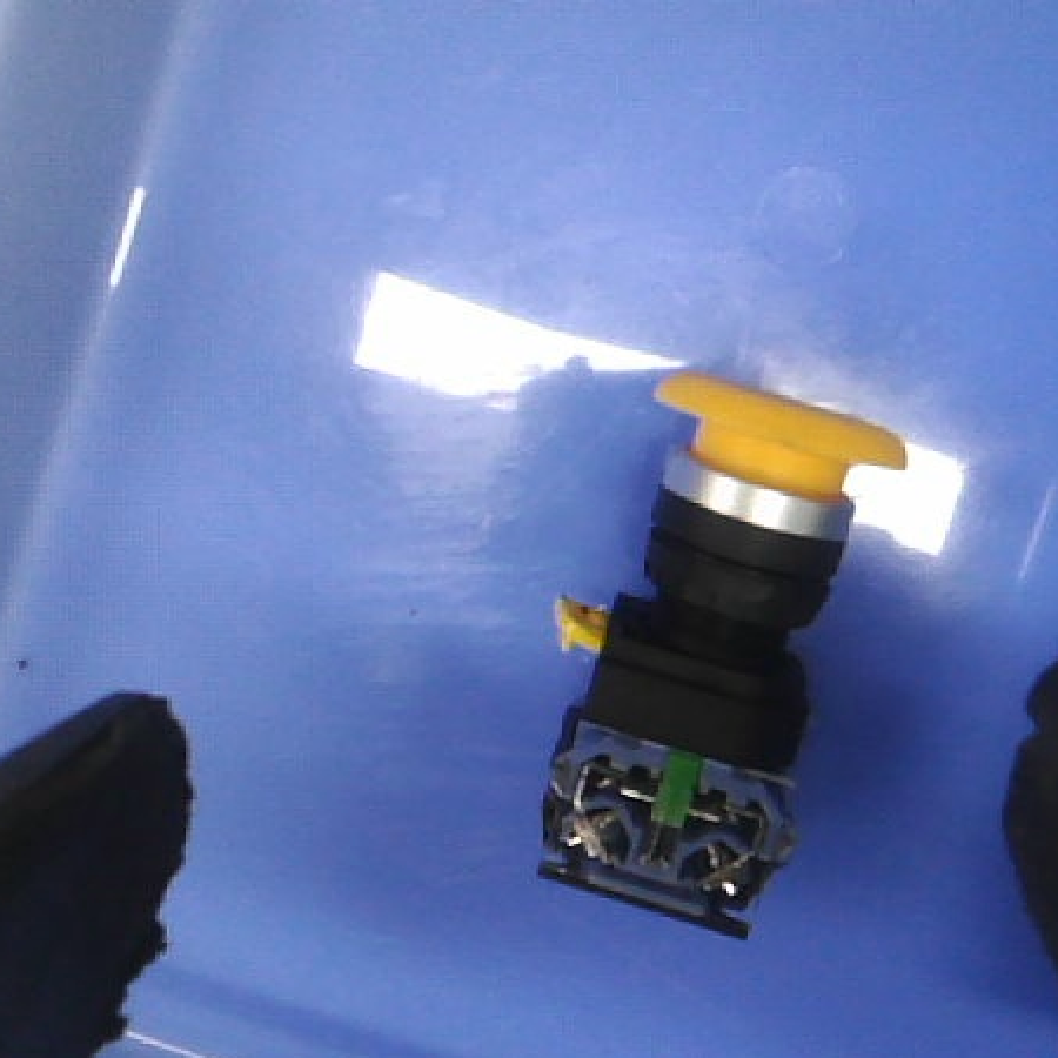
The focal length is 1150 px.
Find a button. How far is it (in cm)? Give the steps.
Position in the image: (706, 647)
Opposite edges: (629, 900), (764, 391)
Size in pixels = sqrt((764 - 629)^2 + (900 - 391)^2) = 527 px
Physical size ≈ 7.7 cm
Depth = focal length * physical size / size in pixels = 1150 * 7.7 / 527 = 16.8 cm
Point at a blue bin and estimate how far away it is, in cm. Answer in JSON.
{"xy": [217, 591], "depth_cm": 19.6}
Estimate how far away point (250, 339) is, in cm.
19.2
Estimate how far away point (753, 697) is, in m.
0.167
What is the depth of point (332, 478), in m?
0.193
